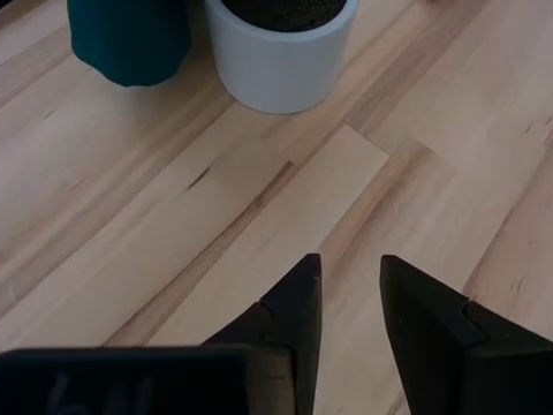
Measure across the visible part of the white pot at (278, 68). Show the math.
Actual size ~ 8.5 cm
Edge pixels: (214, 57), (342, 57)
Size in pixels = 342 - 214 = 128 px
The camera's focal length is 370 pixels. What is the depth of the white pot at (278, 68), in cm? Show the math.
Distance from the camera = focal length * actual size / size in pixels = 370 * 8.5 / 128 = 24.6 cm
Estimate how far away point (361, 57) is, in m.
0.30
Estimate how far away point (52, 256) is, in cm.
22.4
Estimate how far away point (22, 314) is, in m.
0.21
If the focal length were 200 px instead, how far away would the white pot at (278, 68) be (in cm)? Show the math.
Distance from the camera = focal length * actual size / size in pixels = 200 * 8.5 / 128 = 13.3 cm
